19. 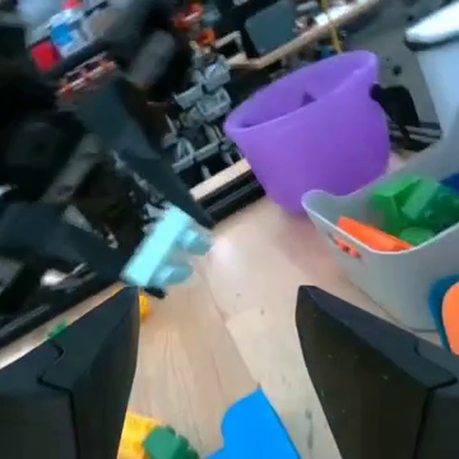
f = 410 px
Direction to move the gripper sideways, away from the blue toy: right.
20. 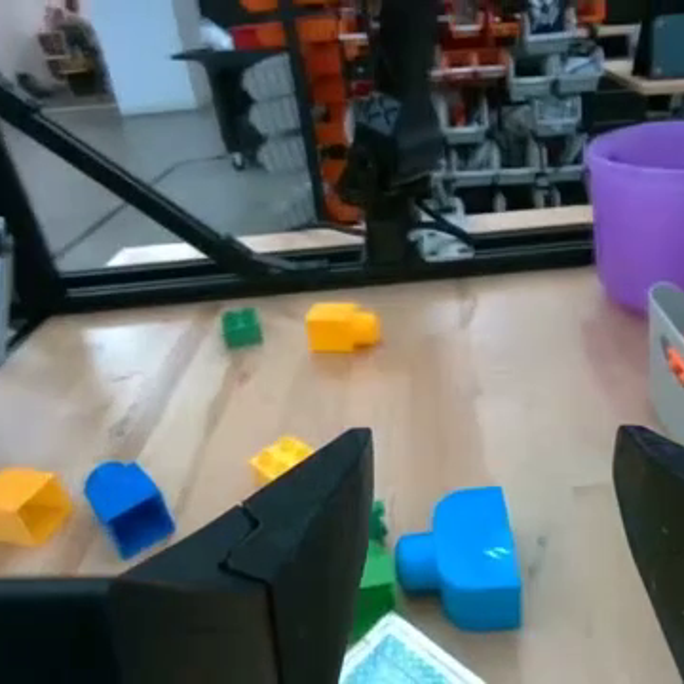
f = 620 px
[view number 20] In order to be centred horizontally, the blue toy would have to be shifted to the left.
